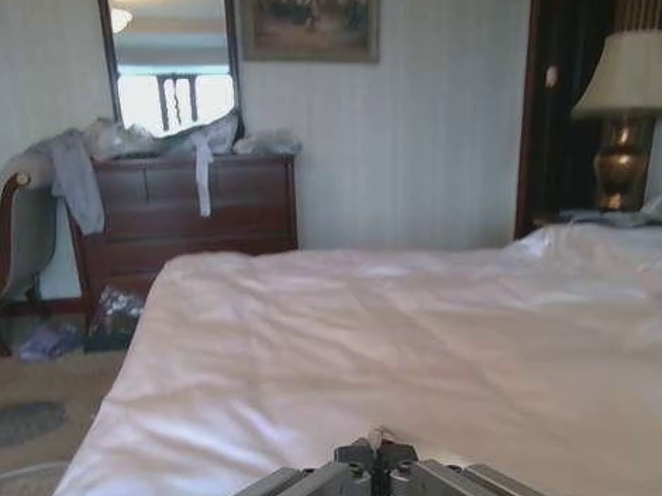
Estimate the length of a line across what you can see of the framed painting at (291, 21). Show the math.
Physical size ~ 79.3 cm
Opposite edges: (242, 21), (378, 21)
Apparent size = 378 - 242 = 136 px
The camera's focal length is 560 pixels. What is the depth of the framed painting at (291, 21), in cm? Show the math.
Distance = focal length * physical size / apparent size = 560 * 79.3 / 136 = 326.5 cm
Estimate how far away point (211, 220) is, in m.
2.94
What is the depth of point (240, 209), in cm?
296.5
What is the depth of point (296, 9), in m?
3.17
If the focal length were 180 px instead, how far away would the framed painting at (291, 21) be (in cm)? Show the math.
Distance = focal length * physical size / apparent size = 180 * 79.3 / 136 = 105.0 cm
